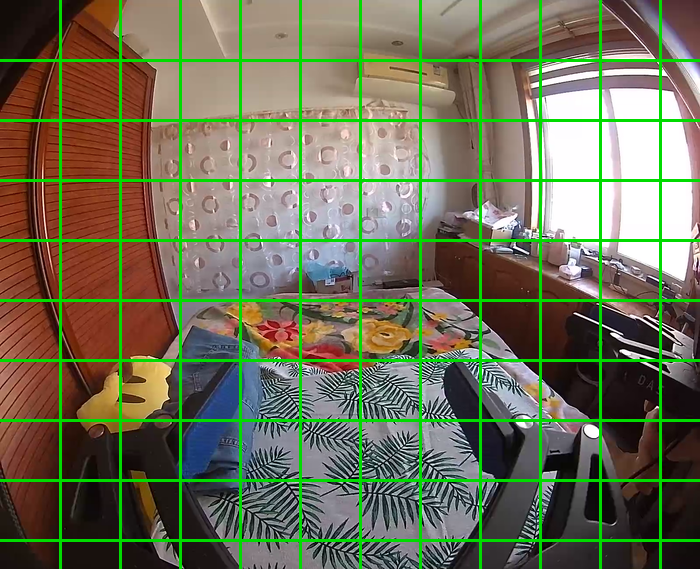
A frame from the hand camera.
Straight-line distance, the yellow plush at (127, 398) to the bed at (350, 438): 0.561m.
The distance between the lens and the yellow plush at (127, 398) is 0.481m.
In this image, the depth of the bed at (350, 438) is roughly 0.398m.
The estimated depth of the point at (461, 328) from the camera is 1.197m.
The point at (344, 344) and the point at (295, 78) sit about 2.030m from each other.
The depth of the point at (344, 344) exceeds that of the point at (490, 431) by 1.070m.
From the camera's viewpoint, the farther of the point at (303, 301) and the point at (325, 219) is the point at (325, 219).
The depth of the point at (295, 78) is 1.627m.
